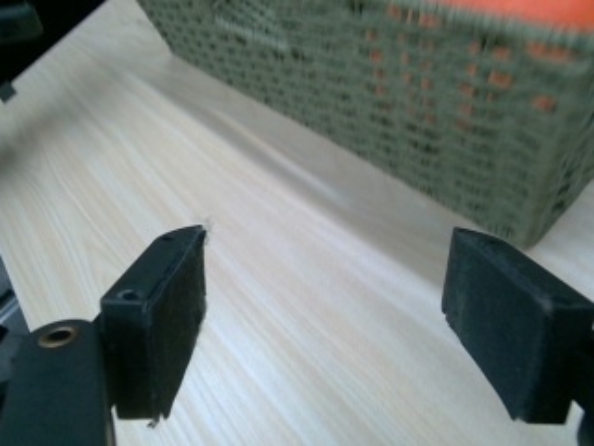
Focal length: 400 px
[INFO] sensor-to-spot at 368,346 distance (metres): 0.21
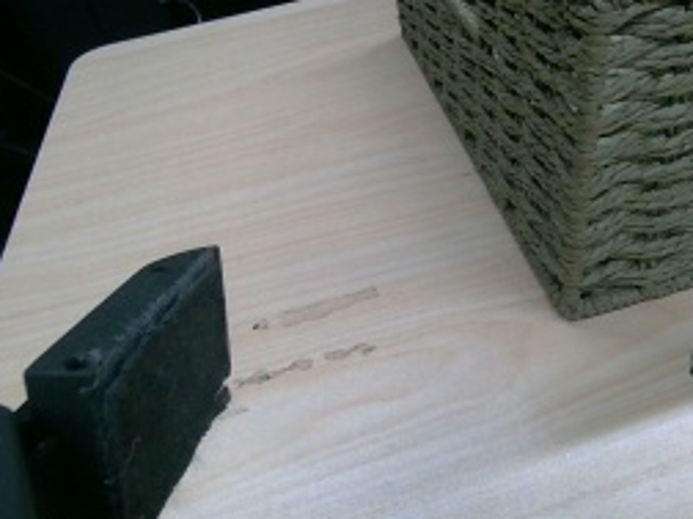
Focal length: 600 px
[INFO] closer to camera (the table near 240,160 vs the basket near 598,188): basket
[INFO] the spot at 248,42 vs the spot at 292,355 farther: spot at 248,42
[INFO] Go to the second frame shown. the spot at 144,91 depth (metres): 0.41
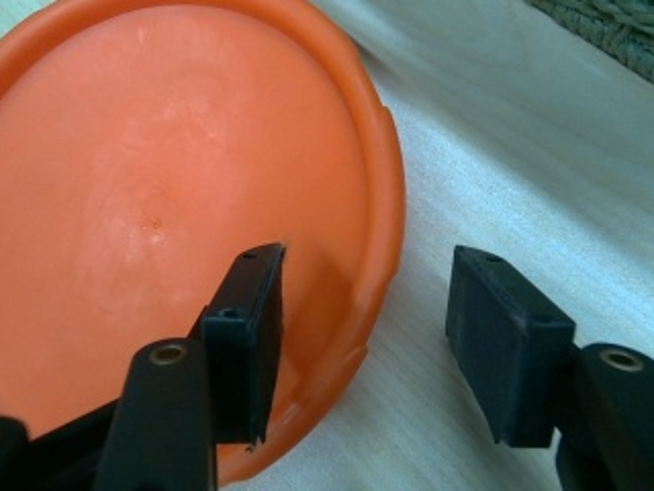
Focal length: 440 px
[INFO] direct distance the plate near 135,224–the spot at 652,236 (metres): 0.14
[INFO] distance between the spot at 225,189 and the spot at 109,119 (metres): 0.05
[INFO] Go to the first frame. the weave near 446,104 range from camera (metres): 0.17
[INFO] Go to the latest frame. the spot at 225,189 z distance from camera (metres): 0.13
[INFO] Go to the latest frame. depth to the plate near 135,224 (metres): 0.13
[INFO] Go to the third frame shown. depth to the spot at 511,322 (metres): 0.07
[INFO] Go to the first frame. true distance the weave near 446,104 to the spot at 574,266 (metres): 0.10
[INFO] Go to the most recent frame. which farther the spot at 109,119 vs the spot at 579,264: spot at 109,119
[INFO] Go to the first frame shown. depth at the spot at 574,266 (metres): 0.20
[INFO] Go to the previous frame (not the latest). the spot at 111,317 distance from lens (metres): 0.08
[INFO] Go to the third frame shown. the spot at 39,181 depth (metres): 0.14
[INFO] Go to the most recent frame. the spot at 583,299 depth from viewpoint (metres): 0.11
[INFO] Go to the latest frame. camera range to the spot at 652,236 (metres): 0.11
